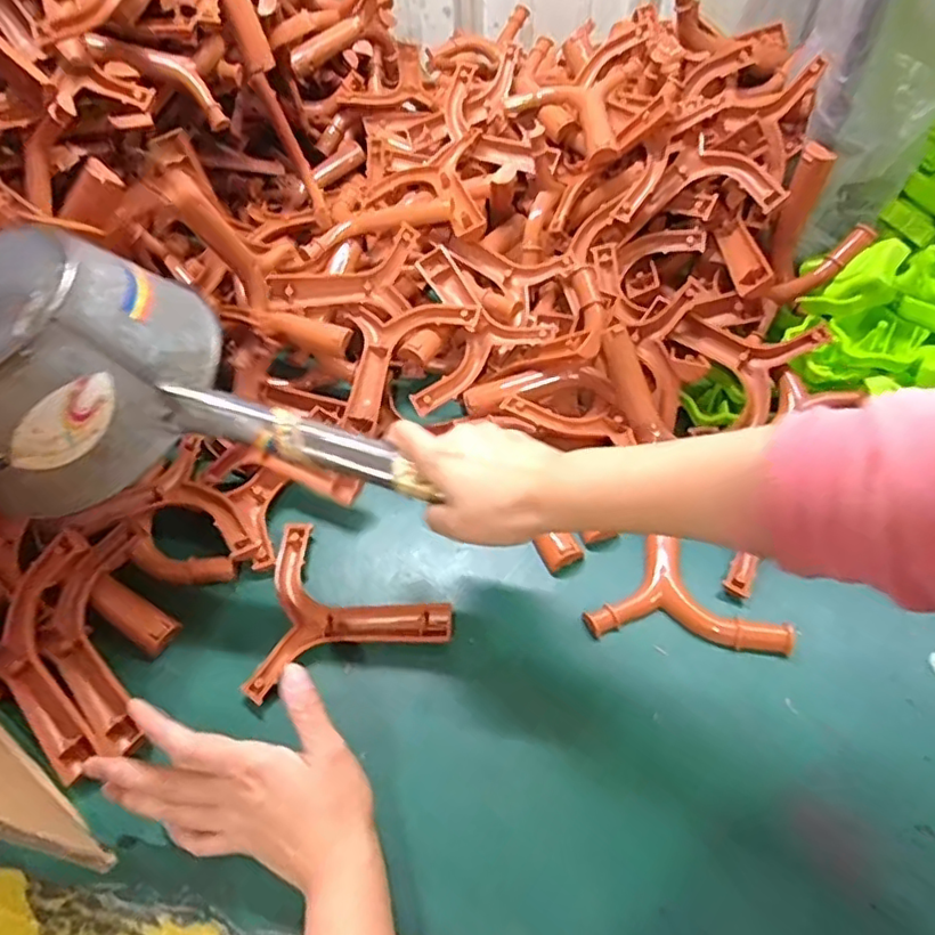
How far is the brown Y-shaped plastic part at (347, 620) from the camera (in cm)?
49.3
